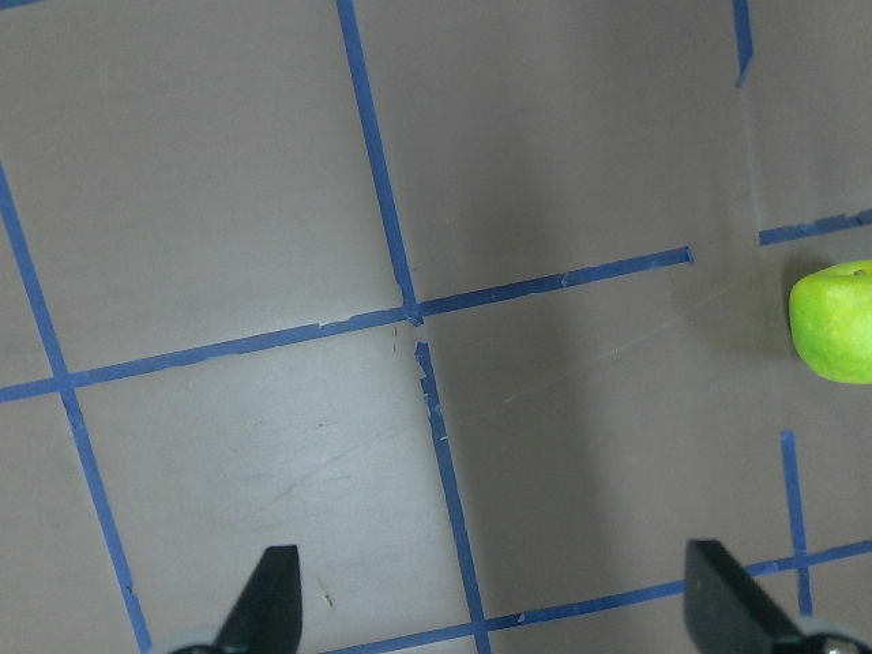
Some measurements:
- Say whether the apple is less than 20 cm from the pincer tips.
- No.
